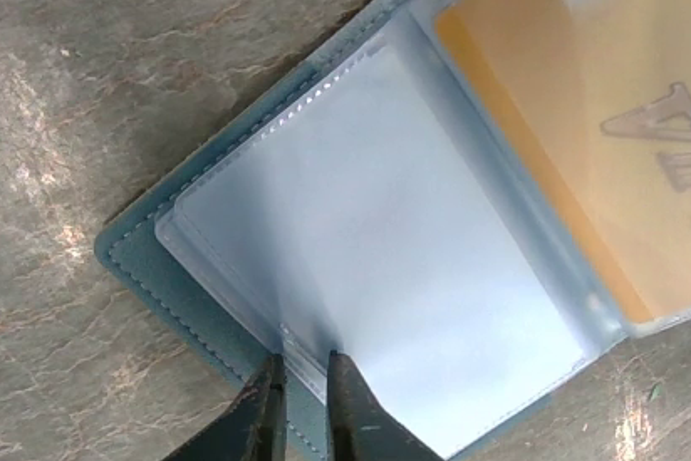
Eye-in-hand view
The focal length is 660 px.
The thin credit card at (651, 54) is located 99 mm from the end effector's fingertips.
